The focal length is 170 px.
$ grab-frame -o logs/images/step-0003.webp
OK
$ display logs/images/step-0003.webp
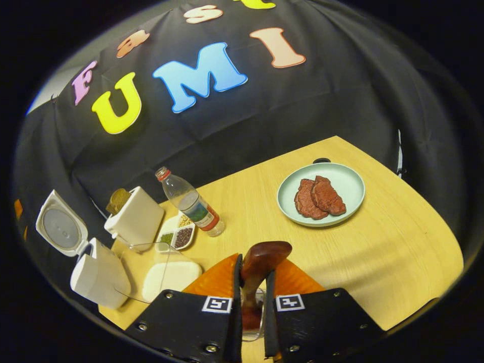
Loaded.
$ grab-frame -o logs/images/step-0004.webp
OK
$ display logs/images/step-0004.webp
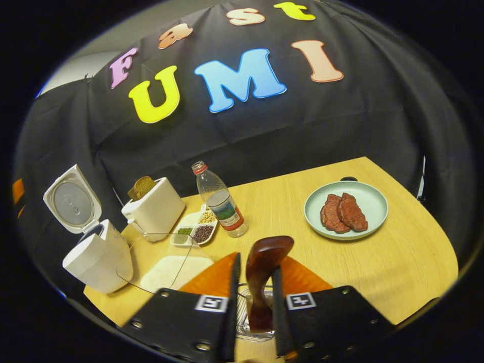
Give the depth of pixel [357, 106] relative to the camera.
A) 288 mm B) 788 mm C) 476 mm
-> C
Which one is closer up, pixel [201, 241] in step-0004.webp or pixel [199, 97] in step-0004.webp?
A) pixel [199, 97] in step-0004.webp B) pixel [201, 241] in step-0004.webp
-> B
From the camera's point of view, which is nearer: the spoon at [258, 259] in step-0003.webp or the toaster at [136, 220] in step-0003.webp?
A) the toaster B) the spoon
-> B
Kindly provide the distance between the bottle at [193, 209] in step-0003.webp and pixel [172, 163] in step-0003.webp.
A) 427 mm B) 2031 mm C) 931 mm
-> A
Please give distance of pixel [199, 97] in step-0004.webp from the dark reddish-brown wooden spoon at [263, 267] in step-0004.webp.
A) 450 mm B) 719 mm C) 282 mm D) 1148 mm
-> B
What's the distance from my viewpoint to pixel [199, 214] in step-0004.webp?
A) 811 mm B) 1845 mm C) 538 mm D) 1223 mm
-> C
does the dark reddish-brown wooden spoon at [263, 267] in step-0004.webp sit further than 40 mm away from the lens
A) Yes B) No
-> A
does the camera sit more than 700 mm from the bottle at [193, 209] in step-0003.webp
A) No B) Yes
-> A
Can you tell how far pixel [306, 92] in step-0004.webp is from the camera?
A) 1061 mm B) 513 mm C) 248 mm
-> B
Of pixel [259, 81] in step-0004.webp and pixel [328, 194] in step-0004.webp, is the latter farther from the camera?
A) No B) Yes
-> A
